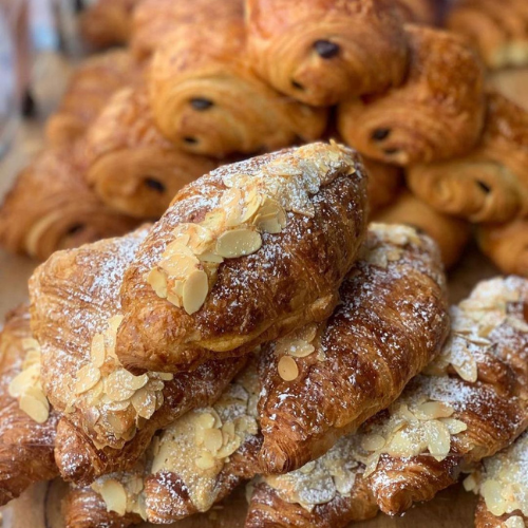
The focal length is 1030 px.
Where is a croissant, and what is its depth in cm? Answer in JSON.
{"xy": [95, 368], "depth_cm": 46.0}
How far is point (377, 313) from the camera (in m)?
0.477
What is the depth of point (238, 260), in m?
0.429
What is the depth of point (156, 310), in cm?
41.7
